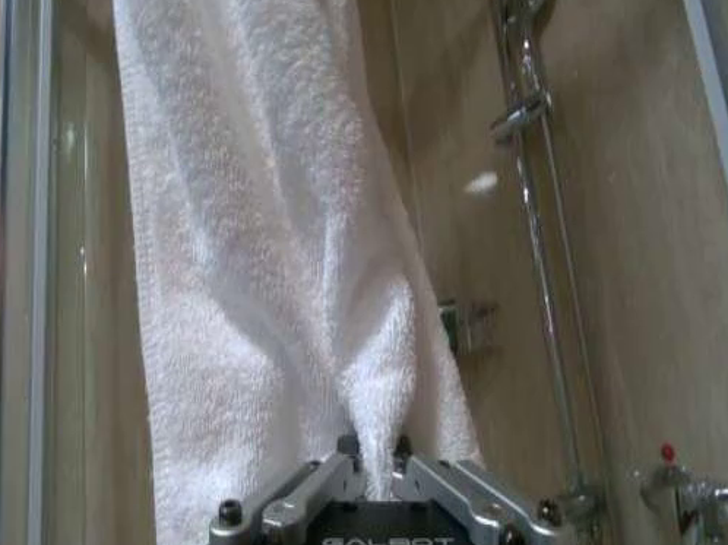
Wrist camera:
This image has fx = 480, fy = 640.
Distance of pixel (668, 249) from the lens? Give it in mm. Roughly 747 millimeters.
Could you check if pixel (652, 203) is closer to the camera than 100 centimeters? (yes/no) yes
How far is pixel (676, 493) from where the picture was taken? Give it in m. 0.654 meters from the camera.
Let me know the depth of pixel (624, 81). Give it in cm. That's 81.4 centimeters.
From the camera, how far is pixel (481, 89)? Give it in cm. Pixel (481, 89) sits about 107.7 centimeters away.
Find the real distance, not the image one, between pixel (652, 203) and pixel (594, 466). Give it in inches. About 13.3 inches apart.
